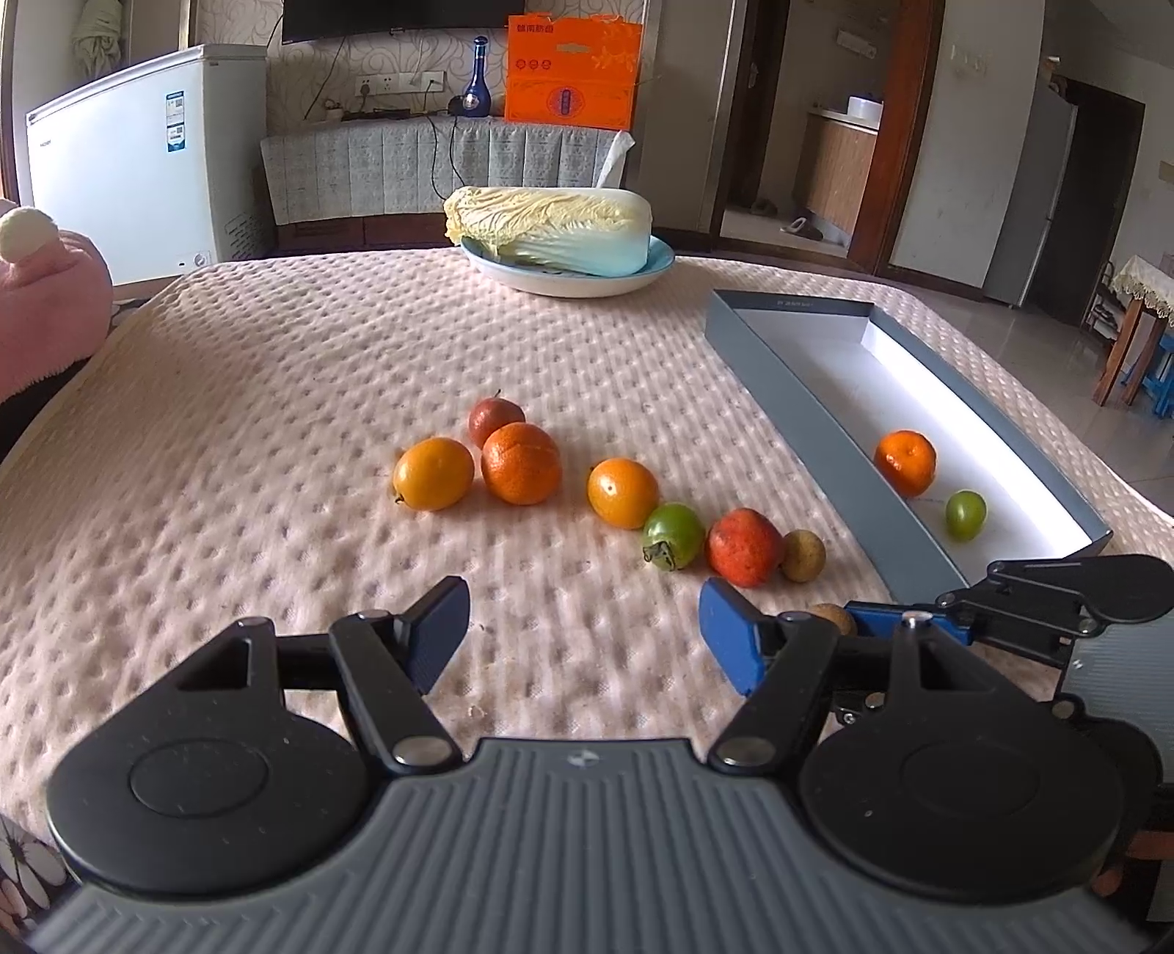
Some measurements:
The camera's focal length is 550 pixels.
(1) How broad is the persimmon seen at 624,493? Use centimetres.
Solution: approx. 3.3 cm
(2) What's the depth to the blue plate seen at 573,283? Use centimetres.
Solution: approx. 43.3 cm
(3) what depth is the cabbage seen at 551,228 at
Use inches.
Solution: approx. 17.9 in
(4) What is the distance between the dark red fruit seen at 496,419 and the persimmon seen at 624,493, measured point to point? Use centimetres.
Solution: approx. 7.8 cm
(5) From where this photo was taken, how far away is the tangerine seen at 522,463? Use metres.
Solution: approx. 0.245 m
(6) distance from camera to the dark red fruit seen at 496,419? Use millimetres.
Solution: approx. 273 mm
